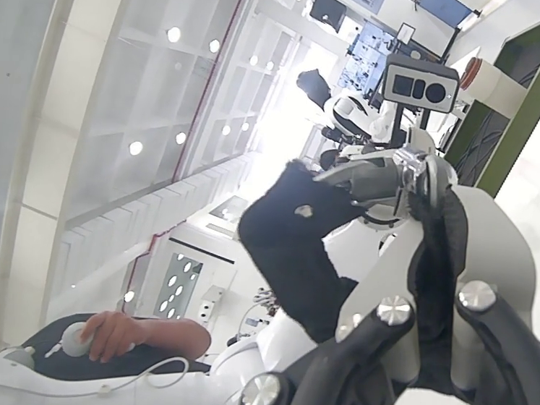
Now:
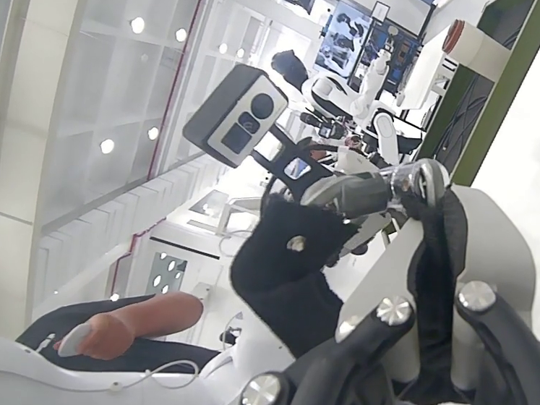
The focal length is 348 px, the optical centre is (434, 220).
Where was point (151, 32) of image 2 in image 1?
[186, 42]
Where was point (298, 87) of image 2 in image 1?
[321, 105]
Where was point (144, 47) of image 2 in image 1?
[179, 56]
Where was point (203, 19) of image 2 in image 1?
[236, 32]
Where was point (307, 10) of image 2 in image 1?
[336, 28]
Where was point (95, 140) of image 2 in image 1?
[125, 142]
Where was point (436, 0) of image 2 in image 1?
[460, 24]
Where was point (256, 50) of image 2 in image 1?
[285, 64]
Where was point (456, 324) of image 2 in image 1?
on the gripper
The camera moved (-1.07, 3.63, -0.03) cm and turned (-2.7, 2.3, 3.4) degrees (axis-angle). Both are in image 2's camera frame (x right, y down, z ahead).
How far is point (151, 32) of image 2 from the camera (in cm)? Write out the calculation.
In image 1: (186, 42)
Lens distortion: too large to triangulate
Depth by eye ≈ 477.8 cm
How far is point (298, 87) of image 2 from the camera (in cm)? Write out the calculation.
In image 1: (321, 105)
Lens distortion: small
Without the rotation = (321, 105) rotated by (2.7, -2.3, -3.4) degrees = (296, 92)
Parallax in y = 92 - 87 = 5 px, too small to triangulate
Depth by eye ≈ 225.7 cm
